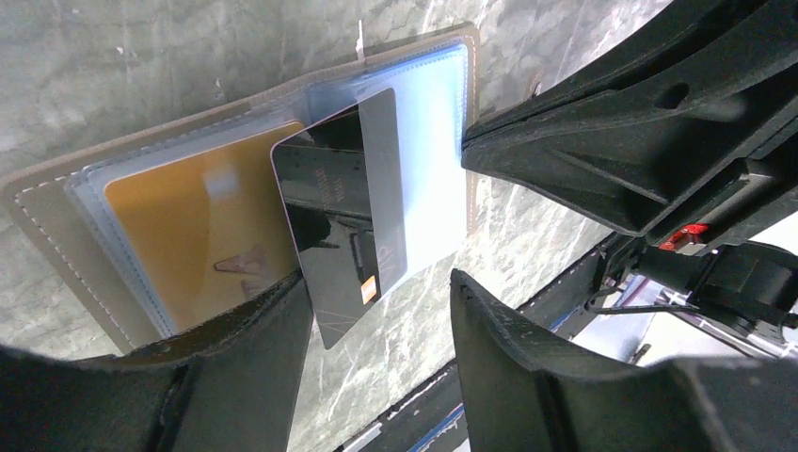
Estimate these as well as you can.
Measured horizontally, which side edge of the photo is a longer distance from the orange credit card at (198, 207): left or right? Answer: right
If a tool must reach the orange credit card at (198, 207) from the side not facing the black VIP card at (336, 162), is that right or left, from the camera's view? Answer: left
